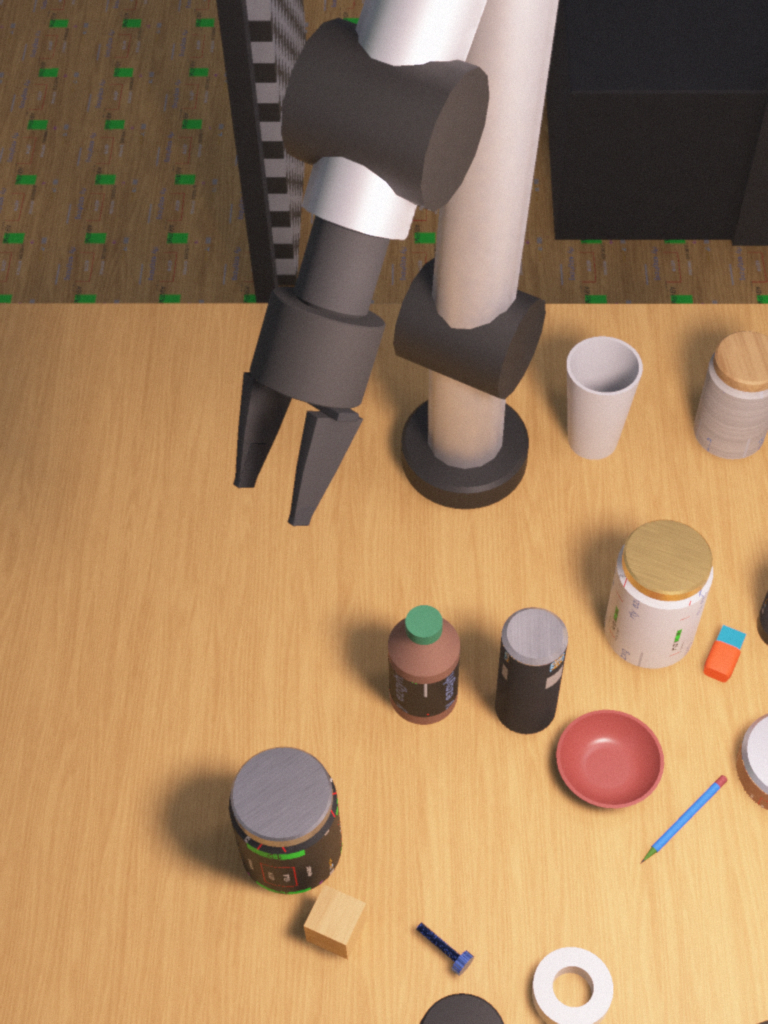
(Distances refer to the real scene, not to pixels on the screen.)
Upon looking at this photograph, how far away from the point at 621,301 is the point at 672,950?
1.78 meters

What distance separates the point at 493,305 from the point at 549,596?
28.8cm

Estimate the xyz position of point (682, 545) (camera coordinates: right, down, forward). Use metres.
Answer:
(0.247, 0.028, 1.250)

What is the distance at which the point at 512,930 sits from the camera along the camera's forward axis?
47.42 inches

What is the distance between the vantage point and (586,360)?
1.41m

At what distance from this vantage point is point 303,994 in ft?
3.87

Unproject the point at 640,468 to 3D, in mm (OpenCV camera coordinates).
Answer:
(246, -42, 1452)

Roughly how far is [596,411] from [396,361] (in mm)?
241

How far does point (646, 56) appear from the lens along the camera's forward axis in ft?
8.62

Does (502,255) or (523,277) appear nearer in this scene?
(502,255)

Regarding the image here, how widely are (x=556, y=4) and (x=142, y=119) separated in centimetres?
218.3

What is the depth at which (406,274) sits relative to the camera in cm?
284.4

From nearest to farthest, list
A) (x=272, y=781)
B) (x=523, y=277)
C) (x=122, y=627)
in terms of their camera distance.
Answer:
(x=272, y=781)
(x=122, y=627)
(x=523, y=277)

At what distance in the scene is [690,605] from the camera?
124.2 centimetres

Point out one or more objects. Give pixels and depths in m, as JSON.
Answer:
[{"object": "plug", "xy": [724, 654], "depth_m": 1.318}]

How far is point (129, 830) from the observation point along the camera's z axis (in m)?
1.26

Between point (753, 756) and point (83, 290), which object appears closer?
point (753, 756)

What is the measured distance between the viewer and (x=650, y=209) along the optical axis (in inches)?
110.58
